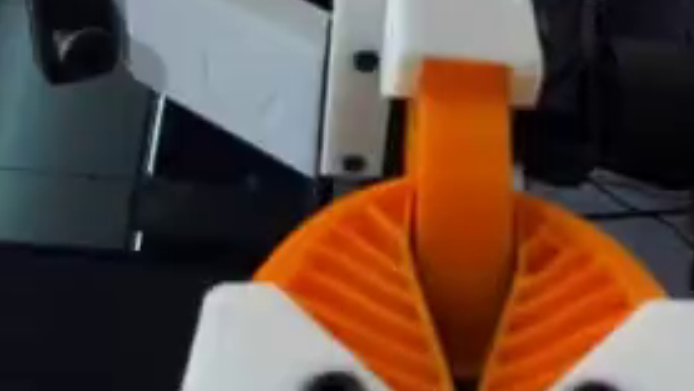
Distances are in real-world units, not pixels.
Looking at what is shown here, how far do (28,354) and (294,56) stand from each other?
1654 mm

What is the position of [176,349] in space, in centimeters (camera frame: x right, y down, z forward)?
(-32.6, 29.8, 184.9)

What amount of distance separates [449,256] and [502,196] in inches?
0.56

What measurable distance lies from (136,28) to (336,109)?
98 mm

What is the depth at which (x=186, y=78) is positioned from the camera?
12.89 inches

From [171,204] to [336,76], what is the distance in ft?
9.316

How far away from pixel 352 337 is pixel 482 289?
0.089ft

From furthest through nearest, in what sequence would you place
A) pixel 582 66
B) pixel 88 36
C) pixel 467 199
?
1. pixel 582 66
2. pixel 88 36
3. pixel 467 199

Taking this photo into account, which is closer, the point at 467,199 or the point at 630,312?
the point at 630,312

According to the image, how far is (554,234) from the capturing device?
158 mm

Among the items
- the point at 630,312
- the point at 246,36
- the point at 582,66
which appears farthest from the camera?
the point at 582,66

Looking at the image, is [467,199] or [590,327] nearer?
[590,327]

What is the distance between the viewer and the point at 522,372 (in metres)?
0.138

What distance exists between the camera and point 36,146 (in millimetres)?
3001

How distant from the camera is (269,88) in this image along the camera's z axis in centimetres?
30.8

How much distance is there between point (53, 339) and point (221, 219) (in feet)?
4.104

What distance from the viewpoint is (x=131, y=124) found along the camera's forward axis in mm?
3083

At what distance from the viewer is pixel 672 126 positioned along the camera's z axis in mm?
401

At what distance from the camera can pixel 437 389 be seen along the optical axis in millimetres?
138

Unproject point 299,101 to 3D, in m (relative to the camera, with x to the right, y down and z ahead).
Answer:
(-0.015, -0.031, 0.301)

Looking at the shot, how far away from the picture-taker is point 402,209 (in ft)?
0.545

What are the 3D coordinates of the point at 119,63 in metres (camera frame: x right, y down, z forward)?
(-0.083, -0.049, 0.345)

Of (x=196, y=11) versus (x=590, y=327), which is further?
(x=196, y=11)
